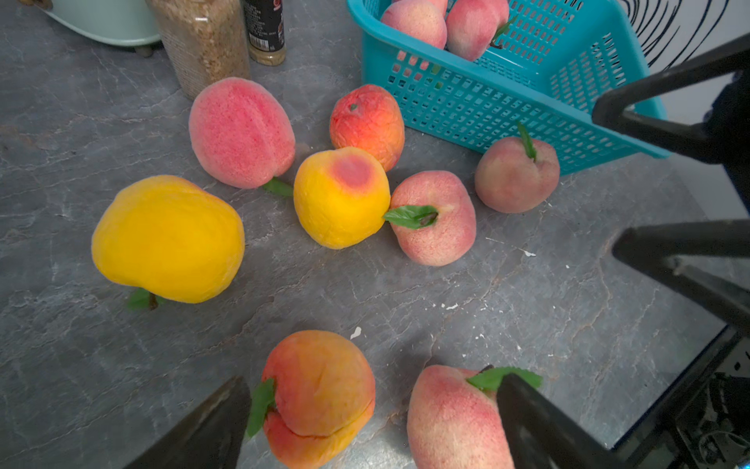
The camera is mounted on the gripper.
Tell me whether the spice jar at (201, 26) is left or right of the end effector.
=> left
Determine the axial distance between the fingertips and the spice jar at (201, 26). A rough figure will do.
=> 0.16 meters
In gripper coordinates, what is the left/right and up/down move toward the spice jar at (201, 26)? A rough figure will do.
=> left by 0.12 meters, up by 0.13 meters
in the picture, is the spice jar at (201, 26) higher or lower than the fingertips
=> higher
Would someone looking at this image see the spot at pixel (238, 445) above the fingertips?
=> no
